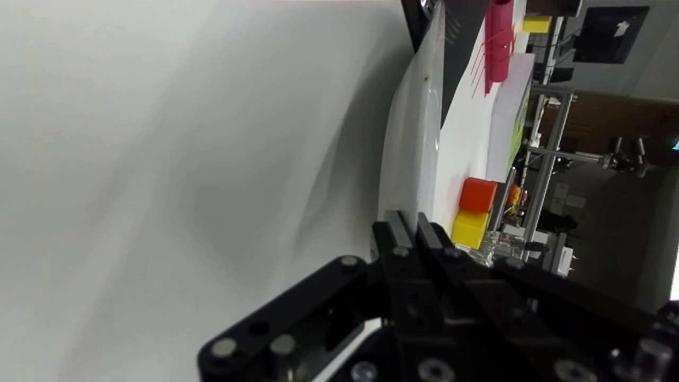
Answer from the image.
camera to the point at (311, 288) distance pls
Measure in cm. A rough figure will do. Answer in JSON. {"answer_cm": 11}
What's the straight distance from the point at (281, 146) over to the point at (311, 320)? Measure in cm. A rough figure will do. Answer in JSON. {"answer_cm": 9}
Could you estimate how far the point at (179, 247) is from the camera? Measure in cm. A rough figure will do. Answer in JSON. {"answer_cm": 13}
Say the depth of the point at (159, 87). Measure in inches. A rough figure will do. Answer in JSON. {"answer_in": 4}
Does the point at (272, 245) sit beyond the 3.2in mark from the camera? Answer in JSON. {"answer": true}
